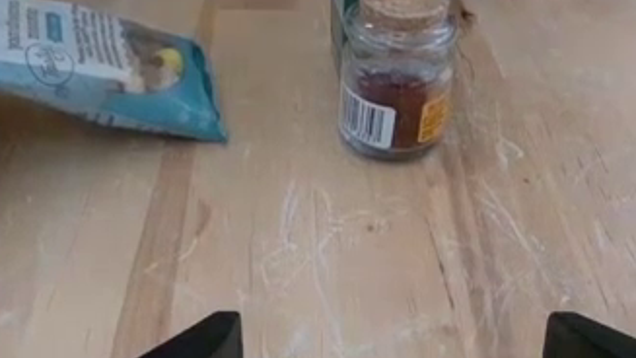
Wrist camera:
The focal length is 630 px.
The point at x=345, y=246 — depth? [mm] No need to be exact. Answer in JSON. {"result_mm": 214}
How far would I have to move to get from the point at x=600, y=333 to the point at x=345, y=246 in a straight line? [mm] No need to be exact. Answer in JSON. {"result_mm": 127}
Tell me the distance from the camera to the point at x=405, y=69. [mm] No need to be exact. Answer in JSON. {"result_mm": 218}
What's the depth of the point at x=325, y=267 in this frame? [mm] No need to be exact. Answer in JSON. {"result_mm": 207}
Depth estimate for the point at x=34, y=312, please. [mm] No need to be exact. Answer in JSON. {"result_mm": 193}
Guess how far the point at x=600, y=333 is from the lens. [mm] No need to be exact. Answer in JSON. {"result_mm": 91}
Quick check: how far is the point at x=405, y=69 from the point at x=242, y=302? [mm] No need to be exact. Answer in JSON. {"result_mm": 95}
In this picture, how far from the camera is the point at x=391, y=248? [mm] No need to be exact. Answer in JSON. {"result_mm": 213}
